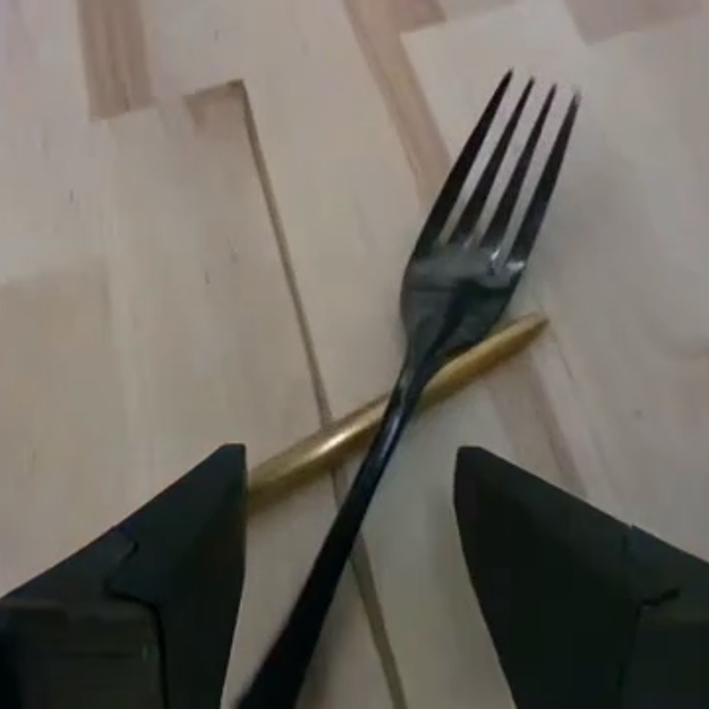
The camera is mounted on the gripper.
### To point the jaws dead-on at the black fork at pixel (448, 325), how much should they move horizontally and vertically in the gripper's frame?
right: 0.9 in, up: 0.7 in

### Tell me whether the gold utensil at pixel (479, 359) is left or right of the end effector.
right

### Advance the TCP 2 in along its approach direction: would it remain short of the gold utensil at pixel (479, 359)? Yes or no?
no

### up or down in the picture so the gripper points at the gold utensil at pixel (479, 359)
up

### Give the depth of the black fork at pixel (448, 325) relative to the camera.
5.2 in

